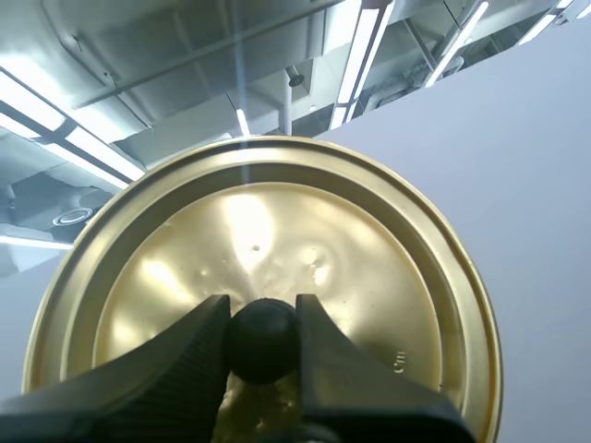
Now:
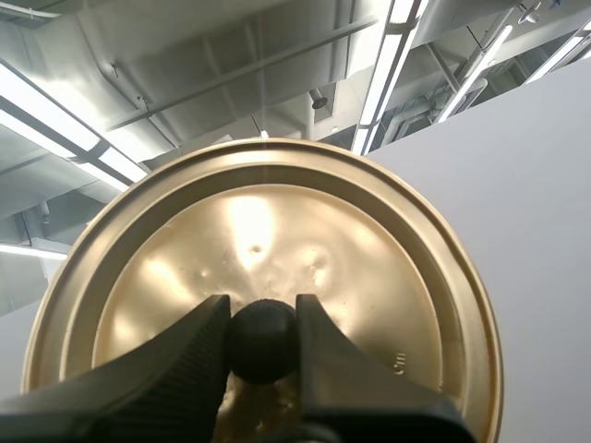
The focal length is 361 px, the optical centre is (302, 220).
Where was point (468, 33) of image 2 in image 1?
[445, 10]
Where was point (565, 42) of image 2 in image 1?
[538, 20]
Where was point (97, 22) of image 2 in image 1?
out of view
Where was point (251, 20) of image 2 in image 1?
out of view
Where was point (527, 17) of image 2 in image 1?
out of view
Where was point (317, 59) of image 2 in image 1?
[292, 34]
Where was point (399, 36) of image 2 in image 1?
[376, 11]
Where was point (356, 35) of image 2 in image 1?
[333, 9]
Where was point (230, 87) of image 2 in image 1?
[203, 63]
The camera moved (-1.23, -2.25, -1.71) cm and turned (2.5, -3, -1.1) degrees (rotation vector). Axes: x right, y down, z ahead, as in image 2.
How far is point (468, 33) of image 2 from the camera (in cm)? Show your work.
Match in image 1: (445, 10)
Lens distortion: small
Without the rotation = (445, 10) rotated by (-2.5, 3, 1.1) degrees = (467, 29)
Shift in y = 29 − 33 = -4 px, too small to triangulate
Depth by eye ≈ 233.8 cm
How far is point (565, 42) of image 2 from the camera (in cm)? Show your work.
Match in image 1: (538, 20)
Lens distortion: small
Without the rotation = (538, 20) rotated by (-2.5, 3, 1.1) degrees = (564, 38)
Shift in y = 38 − 42 = -4 px, too small to triangulate
Depth by eye ≈ 255.1 cm
